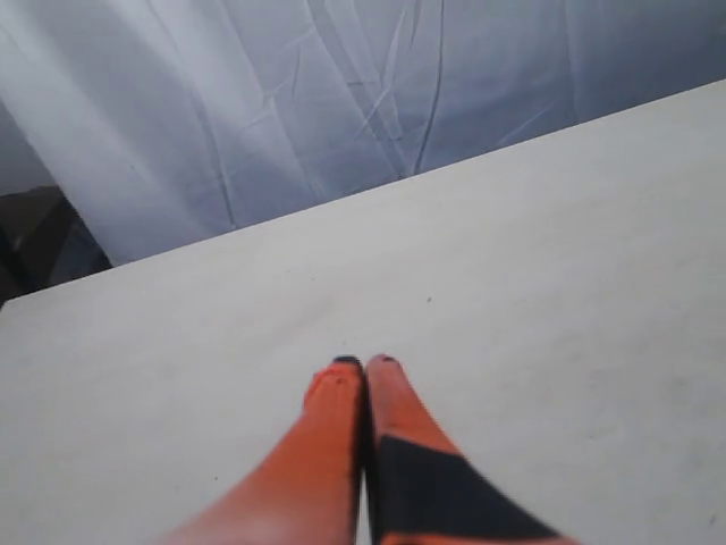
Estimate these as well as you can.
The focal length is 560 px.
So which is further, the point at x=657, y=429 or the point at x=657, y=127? My answer is the point at x=657, y=127.
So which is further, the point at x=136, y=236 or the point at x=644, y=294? My answer is the point at x=136, y=236.
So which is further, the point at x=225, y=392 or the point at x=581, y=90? My answer is the point at x=581, y=90.
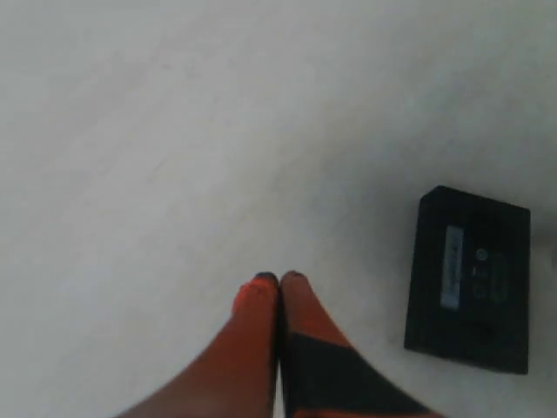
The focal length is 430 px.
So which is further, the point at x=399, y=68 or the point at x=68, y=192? My answer is the point at x=399, y=68.
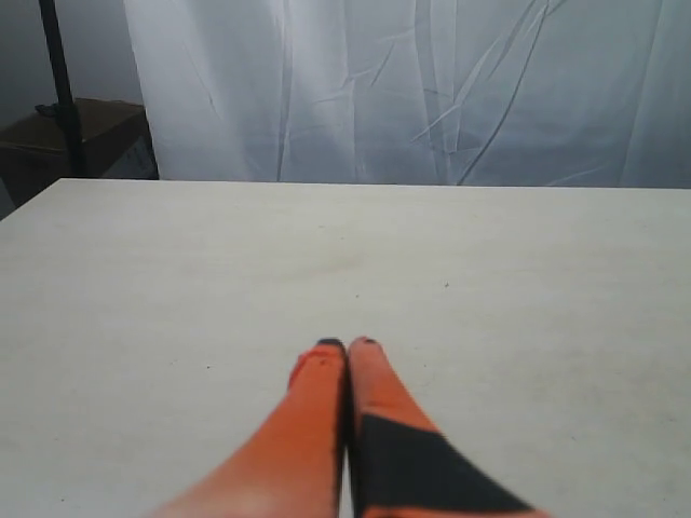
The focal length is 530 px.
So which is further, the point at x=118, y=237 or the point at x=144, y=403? My answer is the point at x=118, y=237.
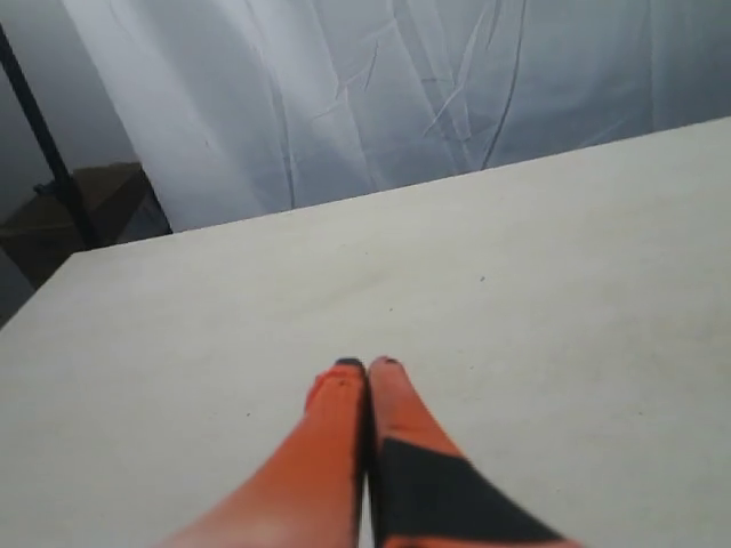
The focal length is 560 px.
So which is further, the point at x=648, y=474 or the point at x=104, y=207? My answer is the point at x=104, y=207.
